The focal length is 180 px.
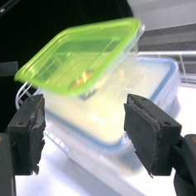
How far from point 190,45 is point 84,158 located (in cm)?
137.3

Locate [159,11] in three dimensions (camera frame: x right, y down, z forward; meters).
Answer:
(0.525, -0.757, 1.637)

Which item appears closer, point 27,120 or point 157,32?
point 27,120

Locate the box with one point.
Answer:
(143, 93)

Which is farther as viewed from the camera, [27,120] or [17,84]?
[17,84]

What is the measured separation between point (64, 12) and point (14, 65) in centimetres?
115.0

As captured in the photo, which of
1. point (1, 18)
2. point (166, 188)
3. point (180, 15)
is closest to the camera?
point (166, 188)

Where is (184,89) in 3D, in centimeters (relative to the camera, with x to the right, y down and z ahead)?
(22.0, -2.2, 50.0)

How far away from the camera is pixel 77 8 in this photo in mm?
1334

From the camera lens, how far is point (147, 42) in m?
1.763

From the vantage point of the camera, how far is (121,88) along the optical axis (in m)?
0.209

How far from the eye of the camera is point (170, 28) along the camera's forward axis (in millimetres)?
1739

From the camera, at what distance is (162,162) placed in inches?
3.28

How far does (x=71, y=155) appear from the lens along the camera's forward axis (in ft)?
1.637

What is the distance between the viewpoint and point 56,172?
0.496 m

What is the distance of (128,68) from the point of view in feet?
0.721

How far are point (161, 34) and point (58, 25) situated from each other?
3.232ft

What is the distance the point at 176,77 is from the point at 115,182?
11.46 inches
